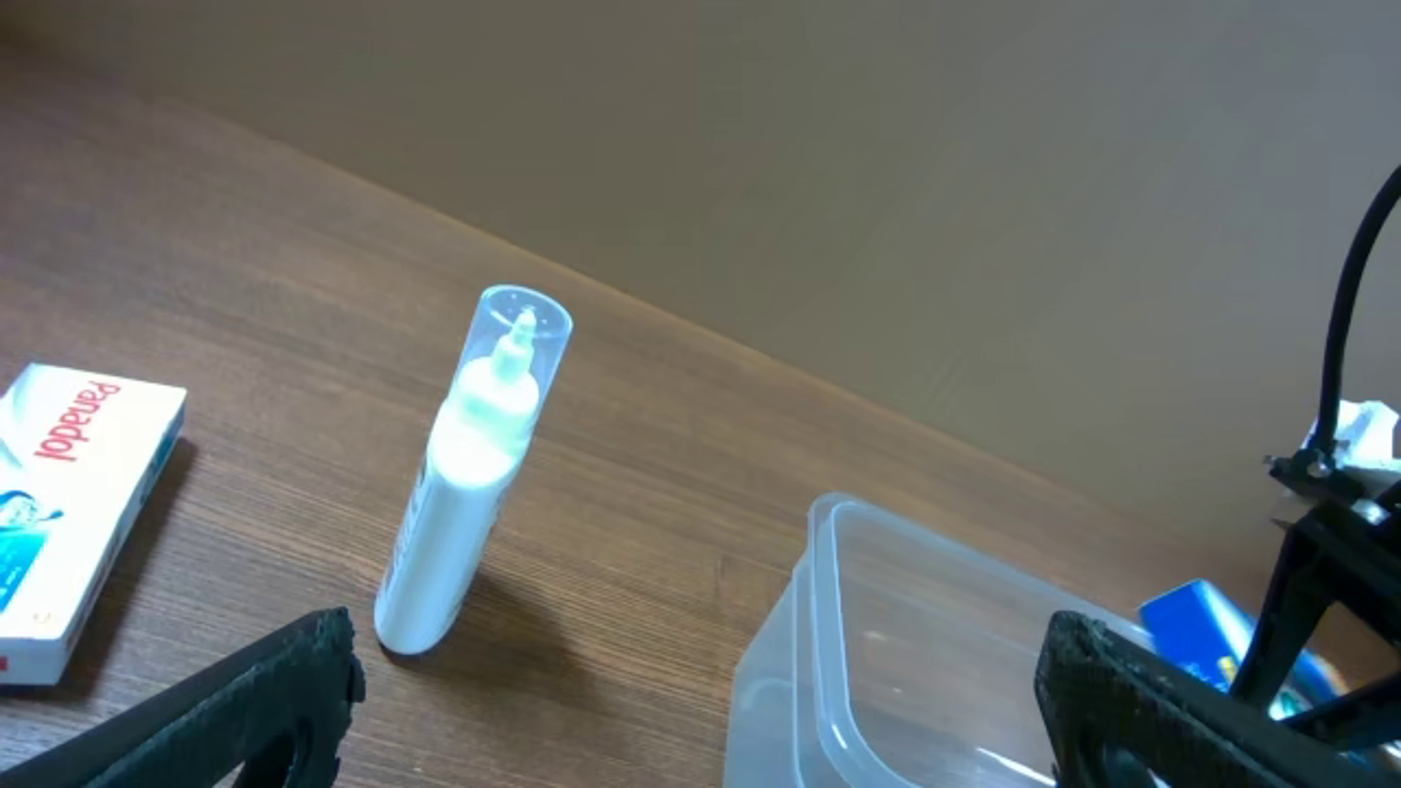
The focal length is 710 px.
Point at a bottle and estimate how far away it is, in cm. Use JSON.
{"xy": [517, 338], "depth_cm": 22.1}
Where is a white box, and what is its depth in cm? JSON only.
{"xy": [90, 425], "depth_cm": 24.8}
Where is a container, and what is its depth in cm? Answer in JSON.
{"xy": [887, 666], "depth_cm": 32.0}
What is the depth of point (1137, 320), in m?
0.596
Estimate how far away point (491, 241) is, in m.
0.574
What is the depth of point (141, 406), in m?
0.264
